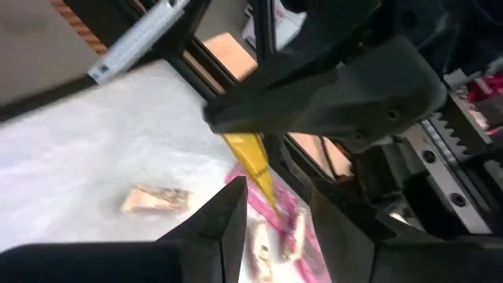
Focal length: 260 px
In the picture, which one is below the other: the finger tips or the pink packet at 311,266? The pink packet at 311,266
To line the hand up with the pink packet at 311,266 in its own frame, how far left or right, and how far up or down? 7.3 centimeters to the right; 23.7 centimeters down
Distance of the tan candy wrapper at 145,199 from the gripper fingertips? 19.3 centimeters
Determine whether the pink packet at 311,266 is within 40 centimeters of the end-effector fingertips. Yes
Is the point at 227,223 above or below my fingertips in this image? Below
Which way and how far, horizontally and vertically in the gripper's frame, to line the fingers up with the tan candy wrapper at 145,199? 11.8 centimeters to the left; 8.8 centimeters down
